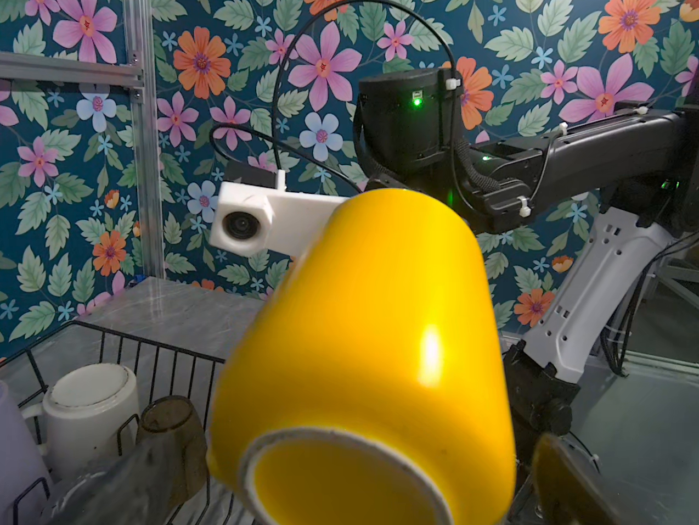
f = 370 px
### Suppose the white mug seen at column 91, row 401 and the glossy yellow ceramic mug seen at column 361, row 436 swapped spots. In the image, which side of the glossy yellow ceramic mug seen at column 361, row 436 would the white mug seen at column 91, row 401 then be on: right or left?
Right

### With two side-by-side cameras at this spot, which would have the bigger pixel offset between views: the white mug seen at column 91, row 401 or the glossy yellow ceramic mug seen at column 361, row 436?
The glossy yellow ceramic mug

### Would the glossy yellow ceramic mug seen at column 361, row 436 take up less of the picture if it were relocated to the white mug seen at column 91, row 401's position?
Yes

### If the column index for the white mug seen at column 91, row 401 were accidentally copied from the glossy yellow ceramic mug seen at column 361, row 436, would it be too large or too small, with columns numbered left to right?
Too large

